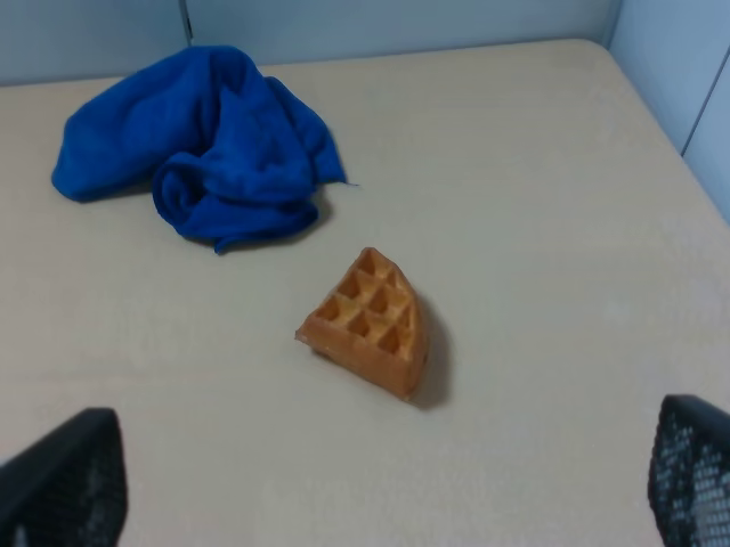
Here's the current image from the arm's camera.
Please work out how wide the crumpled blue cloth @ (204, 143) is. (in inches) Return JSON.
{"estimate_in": 7.2}
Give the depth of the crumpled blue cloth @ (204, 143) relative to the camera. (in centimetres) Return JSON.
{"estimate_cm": 52.8}
